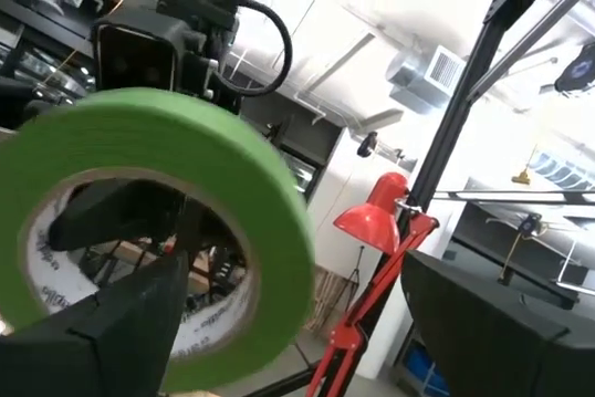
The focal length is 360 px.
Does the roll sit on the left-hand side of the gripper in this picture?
Yes
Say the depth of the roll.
4.0 inches
